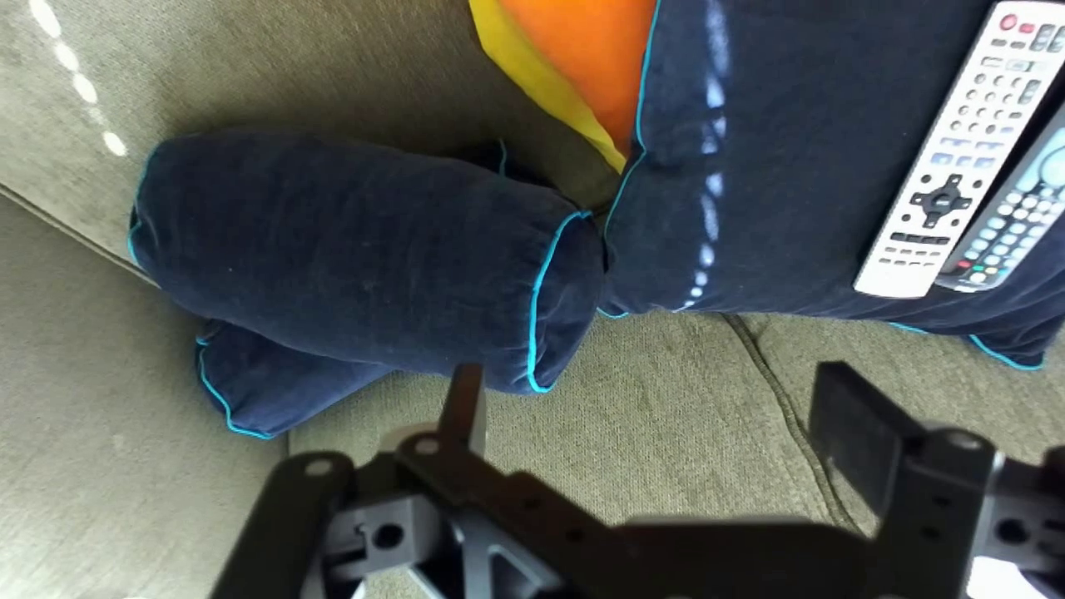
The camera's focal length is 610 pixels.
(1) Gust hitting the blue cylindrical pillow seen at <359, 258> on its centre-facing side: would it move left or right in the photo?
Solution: Left
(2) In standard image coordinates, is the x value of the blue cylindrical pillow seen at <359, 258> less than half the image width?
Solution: Yes
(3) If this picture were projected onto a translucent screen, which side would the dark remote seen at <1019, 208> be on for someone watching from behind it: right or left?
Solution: Left
